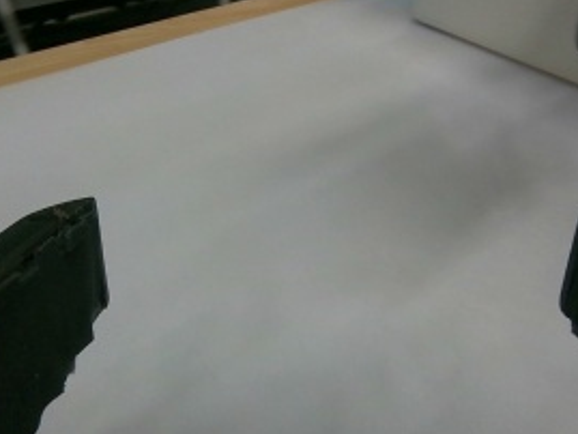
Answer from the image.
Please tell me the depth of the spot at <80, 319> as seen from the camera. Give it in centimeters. 8.2 centimeters
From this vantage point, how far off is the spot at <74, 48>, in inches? 17.3 inches
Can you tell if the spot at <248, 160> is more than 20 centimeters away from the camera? yes
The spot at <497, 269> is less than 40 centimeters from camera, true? yes
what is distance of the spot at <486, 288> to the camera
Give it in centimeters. 21.7 centimeters
